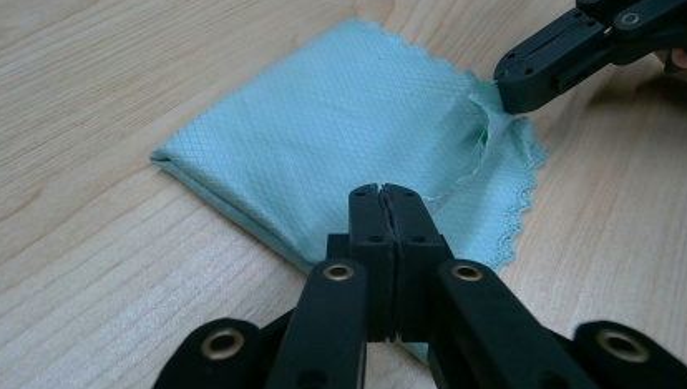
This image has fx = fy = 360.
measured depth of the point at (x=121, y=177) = 137mm
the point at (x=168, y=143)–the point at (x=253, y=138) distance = 31mm
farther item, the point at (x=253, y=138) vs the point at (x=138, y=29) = the point at (x=138, y=29)
